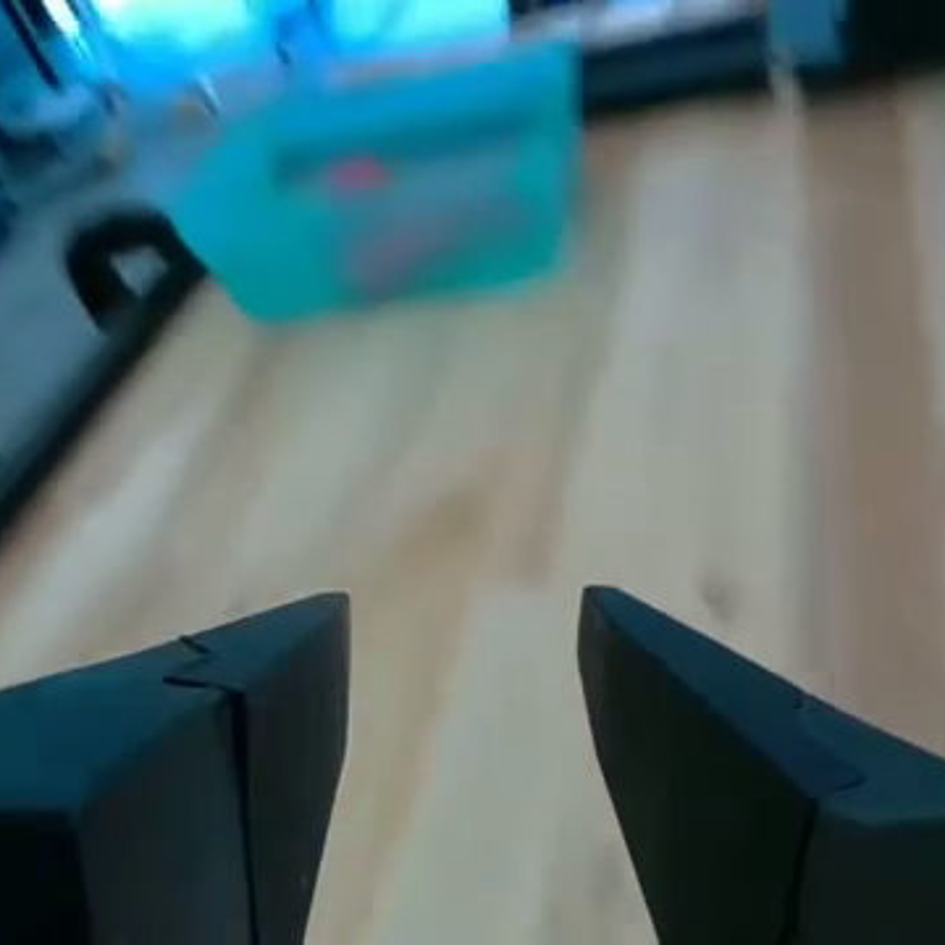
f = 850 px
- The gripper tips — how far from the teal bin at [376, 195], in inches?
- approx. 12.2 inches
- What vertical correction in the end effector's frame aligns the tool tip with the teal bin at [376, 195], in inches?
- up 1.8 inches
